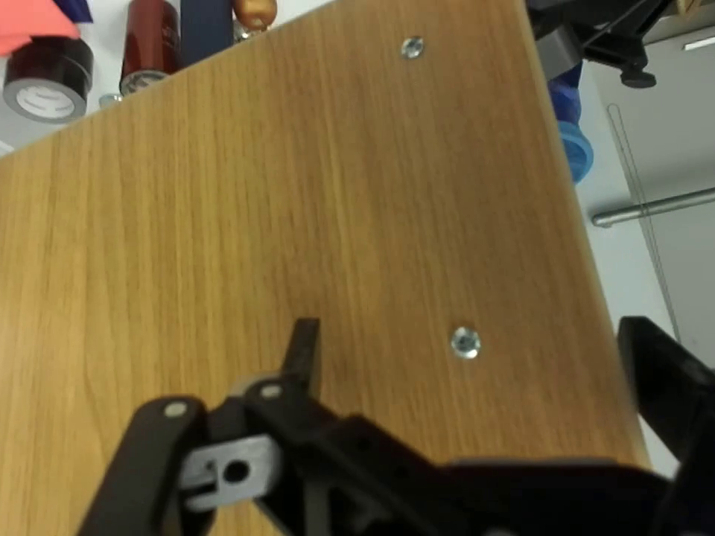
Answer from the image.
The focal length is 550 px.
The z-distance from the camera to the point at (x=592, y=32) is 47.8 centimeters.
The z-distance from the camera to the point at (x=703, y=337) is 159.4 centimeters.
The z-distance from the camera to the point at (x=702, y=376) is 12.5 centimeters.
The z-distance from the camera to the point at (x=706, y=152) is 177.4 centimeters.
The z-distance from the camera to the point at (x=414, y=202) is 16.2 centimeters.
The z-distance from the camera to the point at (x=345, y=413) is 15.4 centimeters.
